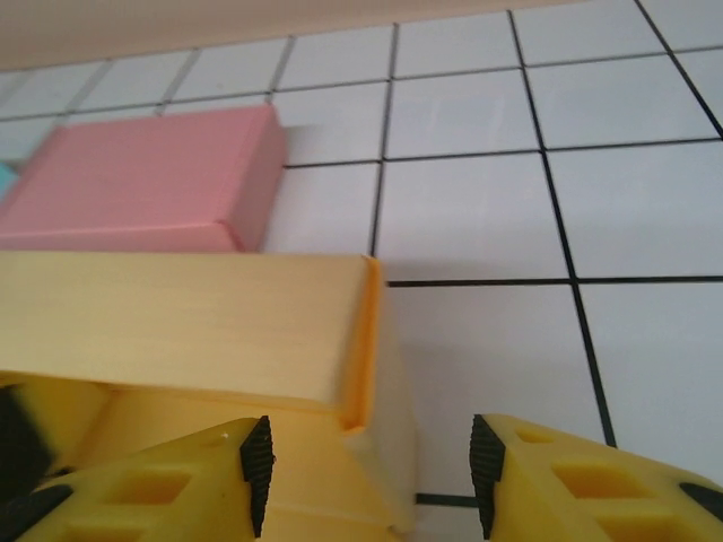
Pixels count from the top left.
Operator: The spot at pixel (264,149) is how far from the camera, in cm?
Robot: Estimated at 26.7cm.
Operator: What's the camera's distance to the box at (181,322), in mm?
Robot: Close to 102mm.
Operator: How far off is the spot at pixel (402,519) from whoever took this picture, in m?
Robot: About 0.149m.
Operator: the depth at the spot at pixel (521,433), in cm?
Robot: The camera is 7.9cm from the spot at pixel (521,433).
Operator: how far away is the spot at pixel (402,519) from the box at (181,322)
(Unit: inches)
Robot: It's about 4.0in.
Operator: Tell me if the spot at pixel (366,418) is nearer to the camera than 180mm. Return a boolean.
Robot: true
